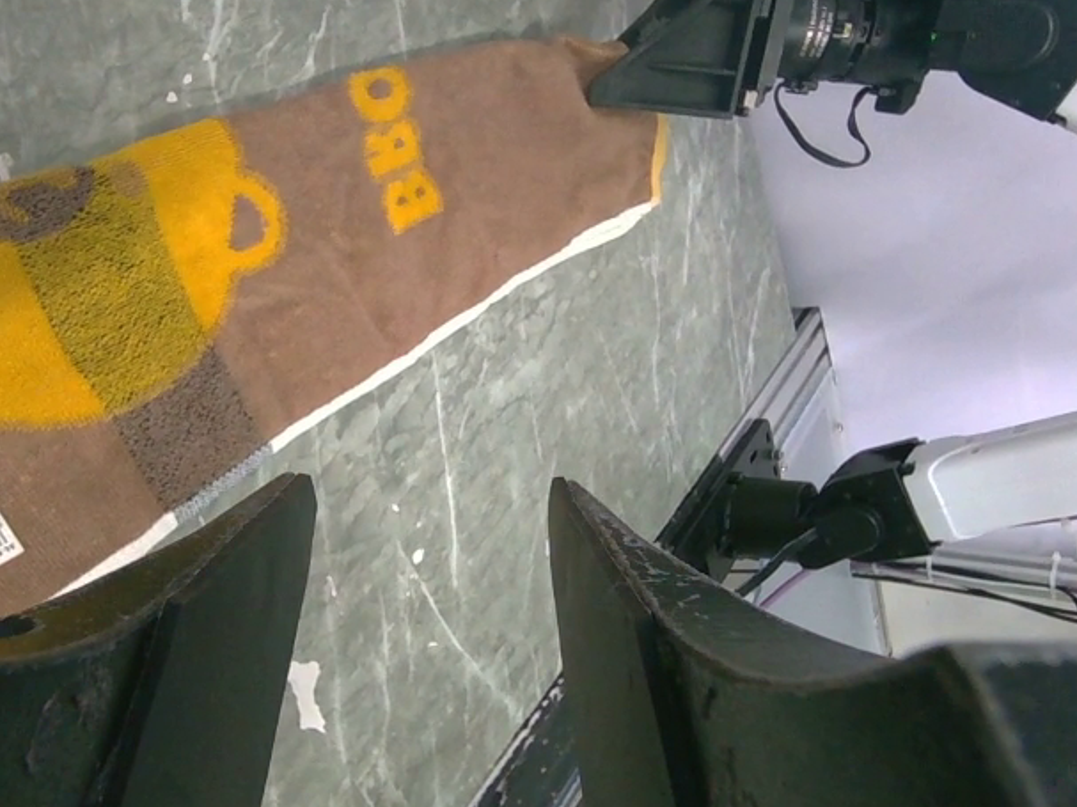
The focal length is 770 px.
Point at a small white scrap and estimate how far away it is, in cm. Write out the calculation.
Position in the image: (307, 674)
Opposite edges: (303, 663), (309, 730)
Apparent span = √((309 − 303)² + (730 − 663)²) = 67 px
Physical span ≈ 3.0 cm
Depth = focal length × physical span ÷ apparent span = 770 × 3.0 ÷ 67 = 34.5 cm
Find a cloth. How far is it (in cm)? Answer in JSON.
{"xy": [39, 350], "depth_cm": 24.2}
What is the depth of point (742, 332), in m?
0.656
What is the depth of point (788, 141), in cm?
70.4
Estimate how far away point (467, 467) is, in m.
0.401
